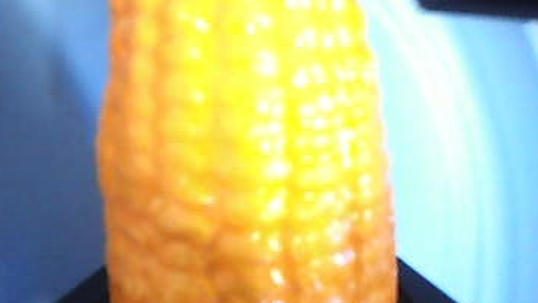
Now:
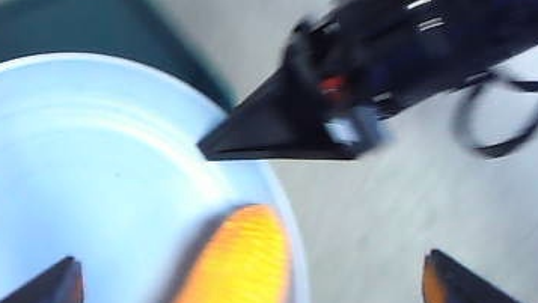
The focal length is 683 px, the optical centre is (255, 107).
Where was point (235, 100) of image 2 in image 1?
out of view
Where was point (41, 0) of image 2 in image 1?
out of view
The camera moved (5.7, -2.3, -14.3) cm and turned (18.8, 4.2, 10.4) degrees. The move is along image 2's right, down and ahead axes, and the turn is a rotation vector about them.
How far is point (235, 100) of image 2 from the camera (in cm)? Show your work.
In image 1: out of view, so can't triangulate
Estimated depth ≈ 54.0 cm
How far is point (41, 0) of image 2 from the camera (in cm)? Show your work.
In image 1: out of view, so can't triangulate
Estimated depth ≈ 51.5 cm
